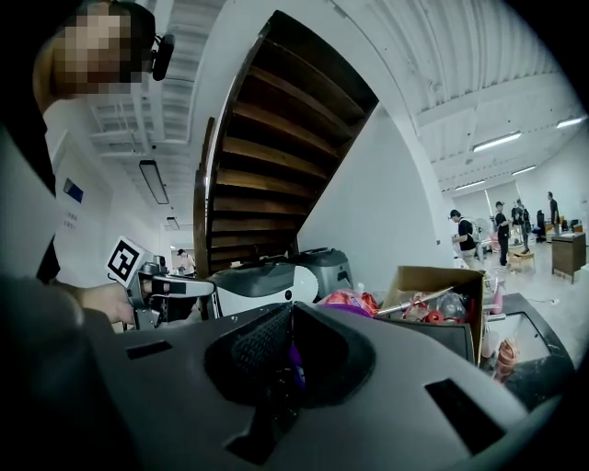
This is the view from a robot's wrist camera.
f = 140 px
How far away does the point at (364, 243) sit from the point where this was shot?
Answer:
The camera's distance to the point at (364, 243) comes out to 4 ft.
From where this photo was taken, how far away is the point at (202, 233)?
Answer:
The point at (202, 233) is at a depth of 5 ft.
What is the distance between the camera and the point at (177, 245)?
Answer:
Relative to the camera, the point at (177, 245) sits at a depth of 12 ft.
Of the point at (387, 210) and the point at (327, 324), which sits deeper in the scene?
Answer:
Between the point at (387, 210) and the point at (327, 324), the one lying at greater depth is the point at (387, 210).
